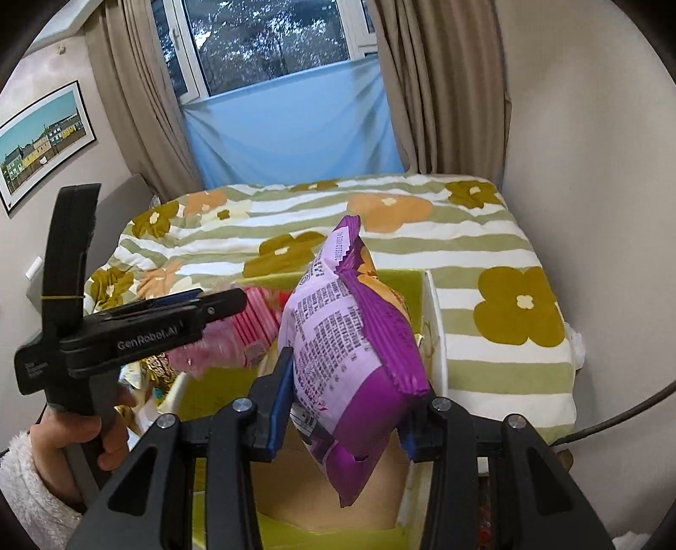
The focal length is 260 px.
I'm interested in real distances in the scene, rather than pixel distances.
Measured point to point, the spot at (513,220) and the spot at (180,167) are 173.7 centimetres apart.
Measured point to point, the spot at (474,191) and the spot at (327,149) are 83.6 centimetres apart.
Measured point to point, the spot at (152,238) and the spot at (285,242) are 80.7 centimetres apart.
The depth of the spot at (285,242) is 89.4 centimetres.
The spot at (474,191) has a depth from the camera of 93.8 centimetres.
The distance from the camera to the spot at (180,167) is 130.0 centimetres.
